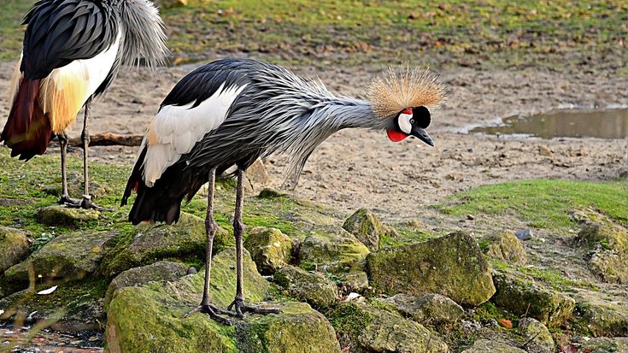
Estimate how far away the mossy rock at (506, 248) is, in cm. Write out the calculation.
Opposite edges: (480, 243), (527, 258)
Physical span ≈ 30.4 cm
Span in pixels = √((527 - 480)² + (258 - 243)²) = 49 px
Focal length ≈ 2090 px
Distance = focal length · physical span / span in pixels = 2090 · 30.4 / 49 = 1296.7 cm
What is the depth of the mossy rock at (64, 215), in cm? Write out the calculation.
Opposite edges: (35, 213), (99, 218)
Physical span ≈ 40.3 cm
Span in pixels = √((99 - 35)² + (218 - 213)²) = 64 px
Distance = focal length · physical span / span in pixels = 2090 · 40.3 / 64 = 1316.0 cm
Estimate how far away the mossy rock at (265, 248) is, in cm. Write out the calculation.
Opposite edges: (244, 246), (293, 246)
Physical span ≈ 28.3 cm
Span in pixels = 293 - 244 = 49 px
Distance = focal length · physical span / span in pixels = 2090 · 28.3 / 49 = 1207.1 cm
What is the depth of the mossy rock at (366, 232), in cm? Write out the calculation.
Opposite edges: (358, 209), (396, 238)
Physical span ≈ 29.1 cm
Span in pixels = √((396 - 358)² + (238 - 209)²) = 48 px
Distance = focal length · physical span / span in pixels = 2090 · 29.1 / 48 = 1267.1 cm
